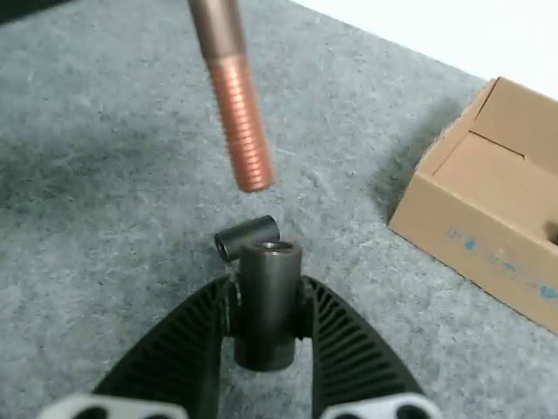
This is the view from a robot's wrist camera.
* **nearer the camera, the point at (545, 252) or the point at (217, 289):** point at (217, 289)
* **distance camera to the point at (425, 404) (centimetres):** 7
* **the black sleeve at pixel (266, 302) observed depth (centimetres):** 10
